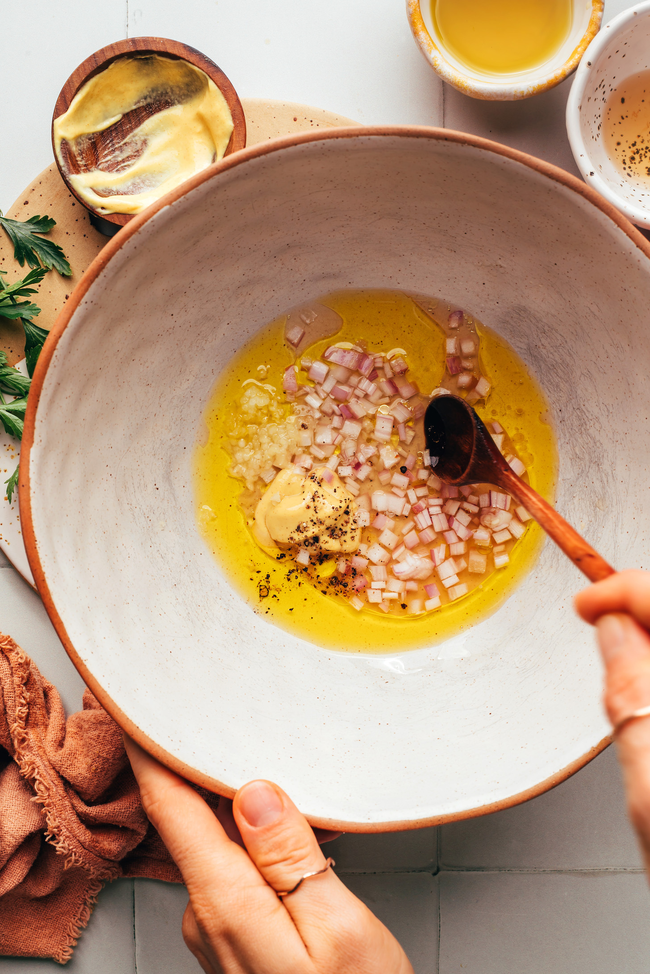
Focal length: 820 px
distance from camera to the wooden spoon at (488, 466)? It's roughly 34.4 centimetres from the lens.
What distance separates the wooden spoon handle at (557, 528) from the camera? 27.7 centimetres or so.
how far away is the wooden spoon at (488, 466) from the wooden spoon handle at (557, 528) Straight line: 7.1 centimetres.
